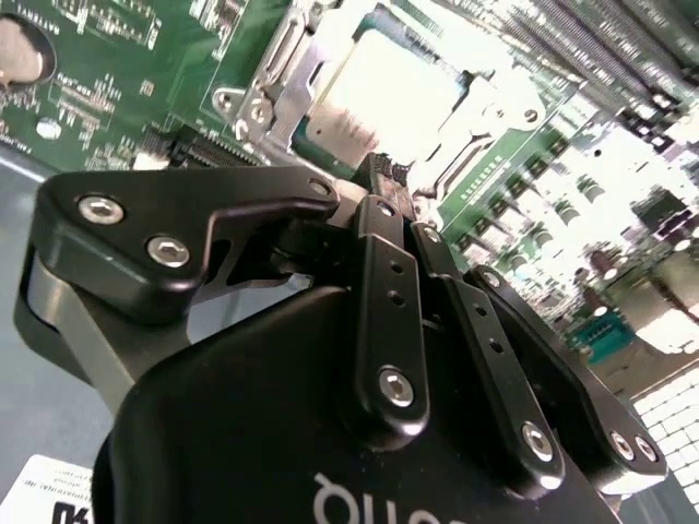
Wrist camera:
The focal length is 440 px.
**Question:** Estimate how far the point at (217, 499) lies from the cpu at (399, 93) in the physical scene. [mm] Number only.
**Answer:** 133

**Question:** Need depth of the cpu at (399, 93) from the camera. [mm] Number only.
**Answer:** 147

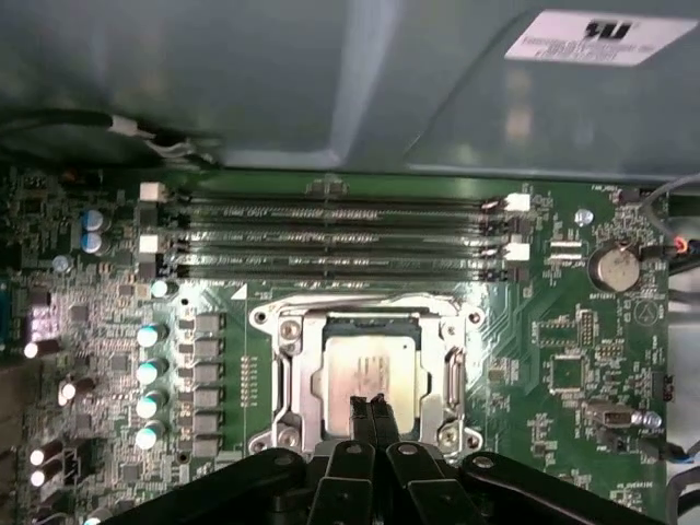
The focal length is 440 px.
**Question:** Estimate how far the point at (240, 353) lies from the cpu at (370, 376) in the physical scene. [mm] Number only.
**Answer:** 57

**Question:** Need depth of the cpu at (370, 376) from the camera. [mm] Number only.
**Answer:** 185

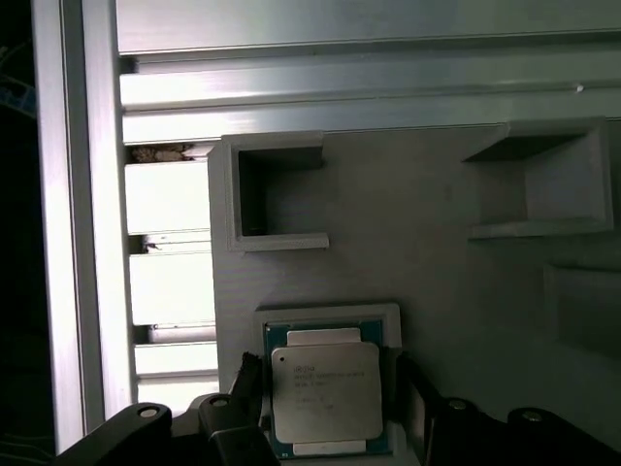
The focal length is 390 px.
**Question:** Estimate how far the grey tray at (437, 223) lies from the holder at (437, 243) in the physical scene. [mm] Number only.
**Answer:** 8

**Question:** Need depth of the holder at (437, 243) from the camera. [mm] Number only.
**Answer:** 162

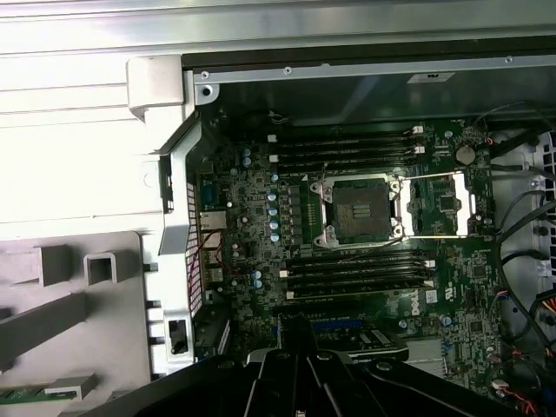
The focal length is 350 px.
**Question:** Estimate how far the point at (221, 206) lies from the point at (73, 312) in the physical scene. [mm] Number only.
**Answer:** 182

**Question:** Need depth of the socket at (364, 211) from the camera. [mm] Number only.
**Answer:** 356

